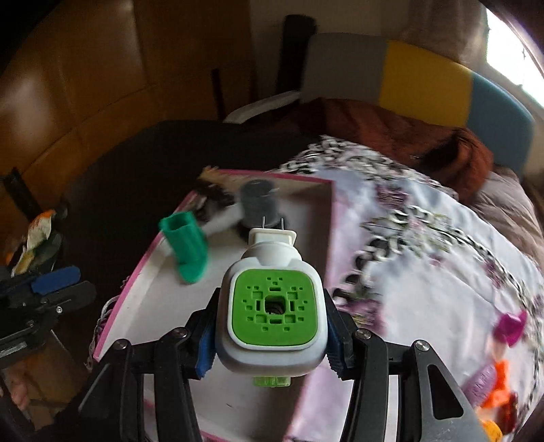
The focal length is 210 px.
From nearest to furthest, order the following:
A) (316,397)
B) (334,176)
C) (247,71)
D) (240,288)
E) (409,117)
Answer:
(240,288) → (316,397) → (334,176) → (409,117) → (247,71)

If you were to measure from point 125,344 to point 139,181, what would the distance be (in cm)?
39.9

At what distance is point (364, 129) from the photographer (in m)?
0.510

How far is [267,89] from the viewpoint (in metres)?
1.146

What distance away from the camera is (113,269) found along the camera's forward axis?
0.222m

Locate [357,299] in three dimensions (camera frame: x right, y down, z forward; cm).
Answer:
(8.4, 6.0, 18.5)

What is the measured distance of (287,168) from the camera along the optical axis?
332 millimetres

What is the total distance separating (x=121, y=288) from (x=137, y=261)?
4.4cm

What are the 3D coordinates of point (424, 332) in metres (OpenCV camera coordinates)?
(0.157, 0.096, 0.154)

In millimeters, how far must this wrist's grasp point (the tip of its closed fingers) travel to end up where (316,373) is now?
86

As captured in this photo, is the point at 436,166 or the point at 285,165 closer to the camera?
the point at 285,165

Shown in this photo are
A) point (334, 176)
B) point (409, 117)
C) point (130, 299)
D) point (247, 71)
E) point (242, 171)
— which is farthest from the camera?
point (247, 71)

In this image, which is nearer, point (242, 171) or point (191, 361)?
point (191, 361)

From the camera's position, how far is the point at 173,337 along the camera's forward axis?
0.071 meters

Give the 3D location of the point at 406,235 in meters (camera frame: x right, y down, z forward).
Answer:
(0.177, -0.003, 0.231)

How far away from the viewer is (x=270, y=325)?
76 mm

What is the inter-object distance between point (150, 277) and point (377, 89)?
92.6 centimetres

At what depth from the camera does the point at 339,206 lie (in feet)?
0.881

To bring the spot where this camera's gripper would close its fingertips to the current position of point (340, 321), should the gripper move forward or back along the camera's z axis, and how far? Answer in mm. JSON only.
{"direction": "back", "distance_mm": 46}

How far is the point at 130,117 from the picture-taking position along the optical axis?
640mm

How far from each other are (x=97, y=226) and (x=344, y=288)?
40.2 centimetres

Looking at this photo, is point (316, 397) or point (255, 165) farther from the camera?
point (255, 165)

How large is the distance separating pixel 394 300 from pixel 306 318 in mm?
153

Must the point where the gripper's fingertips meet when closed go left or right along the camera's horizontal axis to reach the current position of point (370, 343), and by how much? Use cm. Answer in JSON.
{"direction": "right", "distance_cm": 3.7}

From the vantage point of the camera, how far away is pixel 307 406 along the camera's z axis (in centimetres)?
12.6

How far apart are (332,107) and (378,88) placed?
256 millimetres

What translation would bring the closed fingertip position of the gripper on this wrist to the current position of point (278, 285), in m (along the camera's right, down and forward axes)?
(0.002, -0.016, -0.041)
